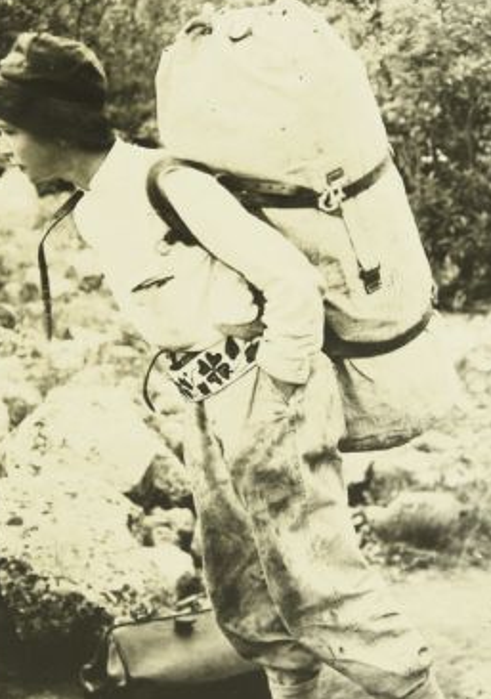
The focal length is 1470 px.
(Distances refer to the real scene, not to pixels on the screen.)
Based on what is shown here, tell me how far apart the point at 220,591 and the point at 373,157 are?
74cm

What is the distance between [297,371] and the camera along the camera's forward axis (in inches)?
83.6

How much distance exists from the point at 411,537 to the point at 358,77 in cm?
81

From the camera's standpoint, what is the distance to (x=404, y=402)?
2319 millimetres

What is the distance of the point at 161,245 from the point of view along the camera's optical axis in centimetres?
215

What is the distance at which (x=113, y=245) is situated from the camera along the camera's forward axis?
2.19 m

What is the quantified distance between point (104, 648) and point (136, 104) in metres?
0.89

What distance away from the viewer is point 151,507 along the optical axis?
8.09ft

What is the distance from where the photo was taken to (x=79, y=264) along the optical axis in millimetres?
2383

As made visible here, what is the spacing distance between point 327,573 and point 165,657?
325 mm

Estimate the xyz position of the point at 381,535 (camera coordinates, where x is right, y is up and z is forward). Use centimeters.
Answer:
(23, -32, 252)

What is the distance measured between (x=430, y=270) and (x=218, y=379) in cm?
46

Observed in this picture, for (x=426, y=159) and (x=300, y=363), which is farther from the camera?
(x=426, y=159)

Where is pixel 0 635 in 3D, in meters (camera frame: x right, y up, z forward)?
(-0.40, -0.47, 2.40)

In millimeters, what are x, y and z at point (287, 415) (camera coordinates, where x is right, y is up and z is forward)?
(64, -100, 2230)

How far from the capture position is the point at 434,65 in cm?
250

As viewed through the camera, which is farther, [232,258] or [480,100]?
[480,100]

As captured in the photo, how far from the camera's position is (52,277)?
239 cm

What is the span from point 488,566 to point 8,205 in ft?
3.37

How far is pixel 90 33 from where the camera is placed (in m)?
2.39
